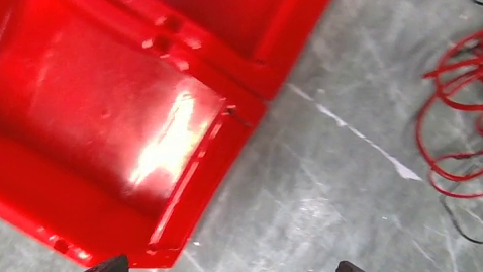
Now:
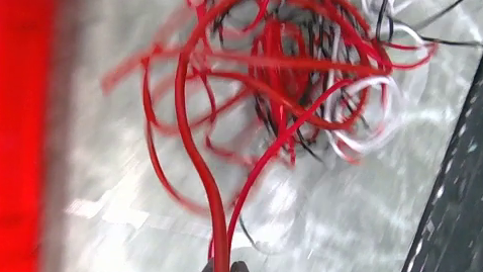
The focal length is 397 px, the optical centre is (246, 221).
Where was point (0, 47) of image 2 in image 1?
out of view
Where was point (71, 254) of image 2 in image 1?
[271, 128]
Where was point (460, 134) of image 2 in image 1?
out of view
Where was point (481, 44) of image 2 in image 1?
out of view
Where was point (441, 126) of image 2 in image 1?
out of view
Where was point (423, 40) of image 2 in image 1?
out of view
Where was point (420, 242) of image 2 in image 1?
out of view
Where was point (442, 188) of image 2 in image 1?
out of view
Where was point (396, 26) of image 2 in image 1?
out of view
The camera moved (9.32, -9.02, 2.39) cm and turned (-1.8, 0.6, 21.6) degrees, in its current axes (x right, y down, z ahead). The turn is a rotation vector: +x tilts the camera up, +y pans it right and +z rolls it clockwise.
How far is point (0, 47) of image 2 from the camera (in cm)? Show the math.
In image 1: out of view, so can't triangulate
Depth by eye ≈ 16.2 cm
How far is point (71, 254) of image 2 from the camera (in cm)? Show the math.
In image 1: (271, 128)
Lens distortion: small
Corrected for the turn = (271, 128) rotated by (1.8, -0.6, -21.6) degrees = (229, 113)
Parallax in x = 229 - 71 = 158 px
Pixels from centre = 229 - 246 = -17 px
Depth = (focal length · move right - pixels from centre · move ahead) / parallax = (397 · 9.32 - (-17) · 2.39) / 158 = (3700.04 - (-40.63)) / 158 = 3740.67 / 158 = 23.7 cm
